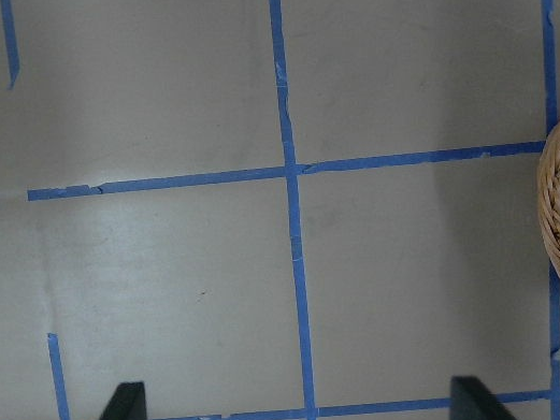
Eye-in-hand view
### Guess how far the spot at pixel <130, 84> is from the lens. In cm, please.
roughly 45.1 centimeters

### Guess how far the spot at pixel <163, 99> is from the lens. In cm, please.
roughly 45.3 centimeters

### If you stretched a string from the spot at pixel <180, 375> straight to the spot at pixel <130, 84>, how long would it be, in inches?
roughly 11.1 inches

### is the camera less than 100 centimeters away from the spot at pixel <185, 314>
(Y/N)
Y

